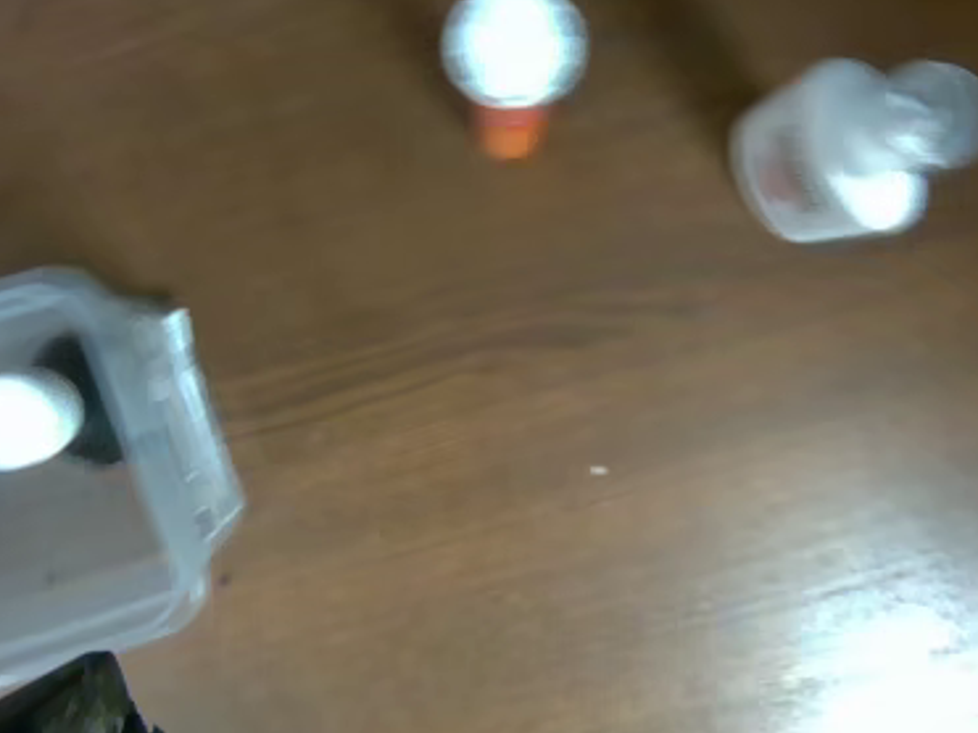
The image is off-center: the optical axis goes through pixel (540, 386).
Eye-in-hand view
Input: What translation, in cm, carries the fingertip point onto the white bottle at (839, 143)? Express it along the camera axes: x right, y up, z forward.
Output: 10.1, 11.7, 19.3
